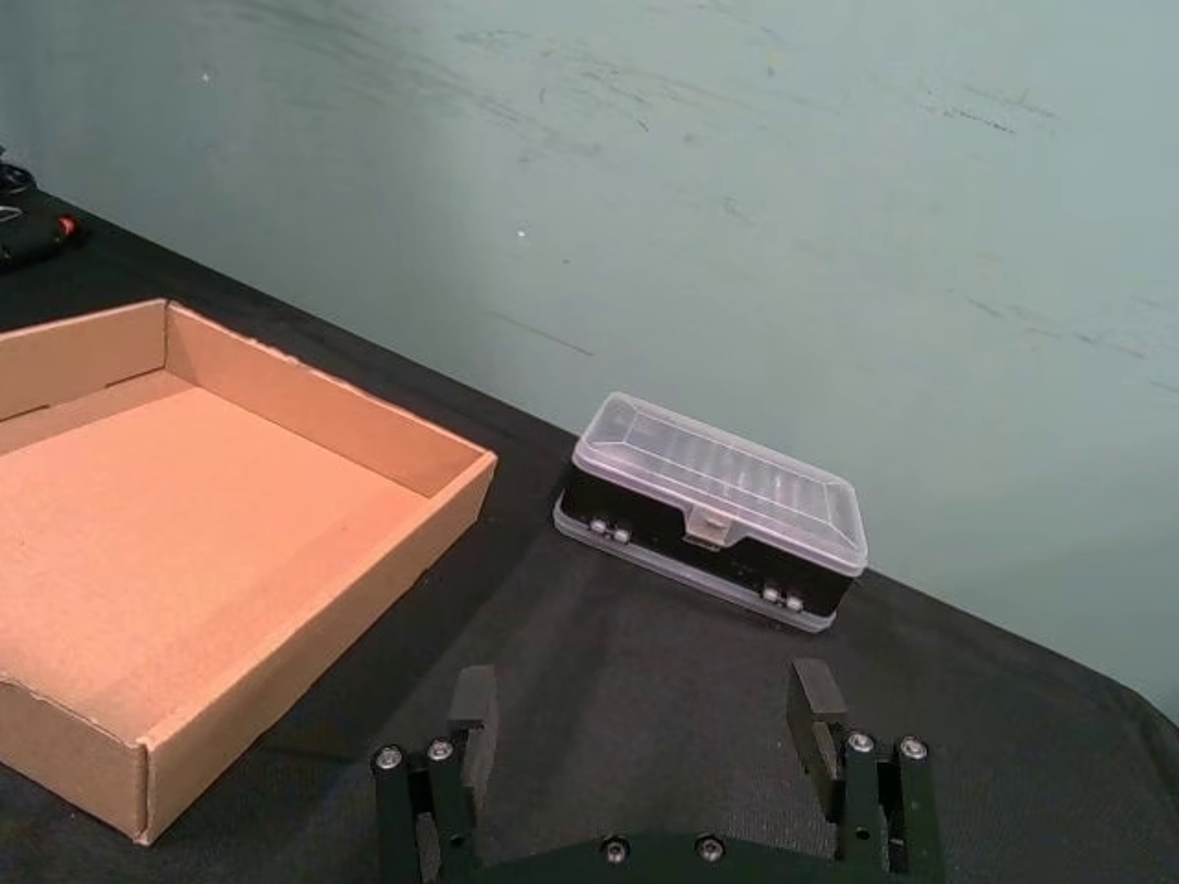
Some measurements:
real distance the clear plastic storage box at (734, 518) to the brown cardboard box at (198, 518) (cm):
24.2
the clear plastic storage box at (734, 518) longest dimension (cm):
15.4
